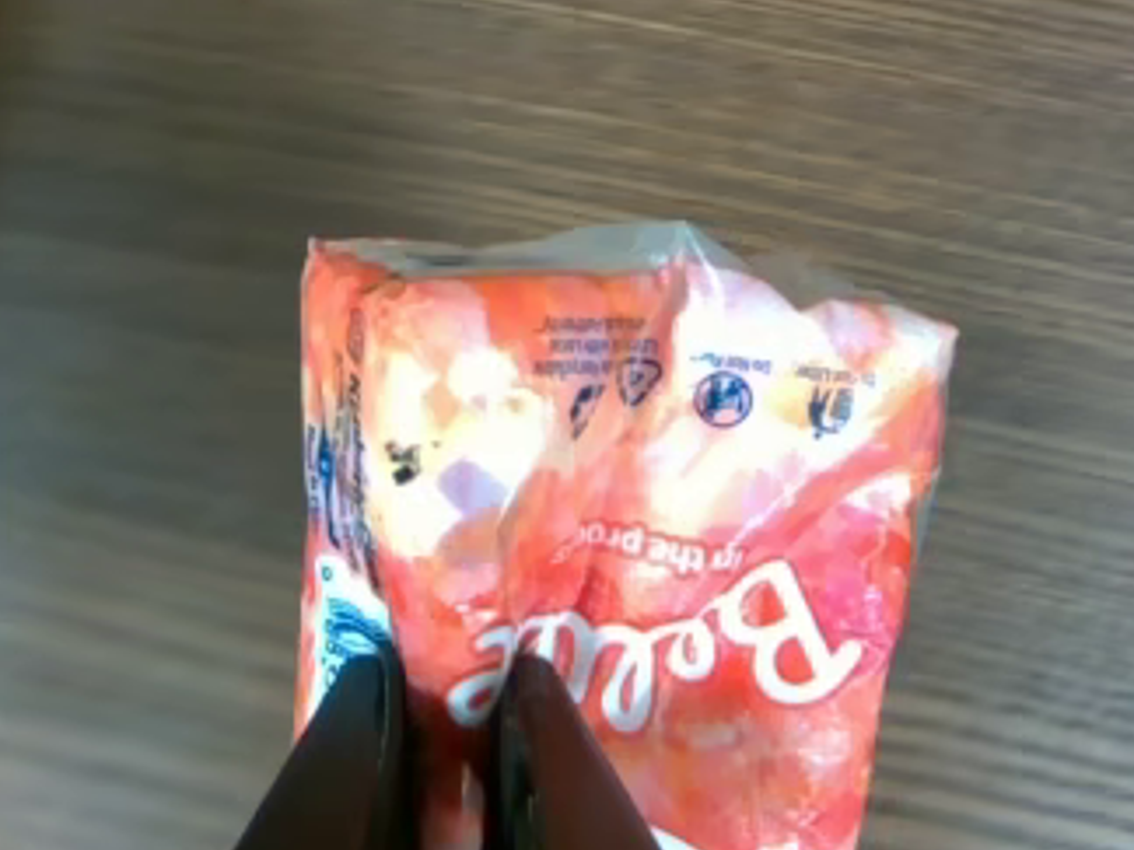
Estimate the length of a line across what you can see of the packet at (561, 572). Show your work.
True size ≈ 5.5 cm
Endpoints: (305, 568), (907, 579)
Apparent size = √((907 − 305)² + (579 − 568)²) = 602 px
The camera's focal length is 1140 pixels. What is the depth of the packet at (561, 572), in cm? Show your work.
Depth = focal length × true size ÷ apparent size = 1140 × 5.5 ÷ 602 = 10.4 cm
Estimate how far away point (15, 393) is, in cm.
19.0
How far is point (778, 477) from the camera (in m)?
0.099
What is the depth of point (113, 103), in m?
0.179
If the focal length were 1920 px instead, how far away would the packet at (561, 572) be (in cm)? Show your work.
Depth = focal length × true size ÷ apparent size = 1920 × 5.5 ÷ 602 = 17.5 cm
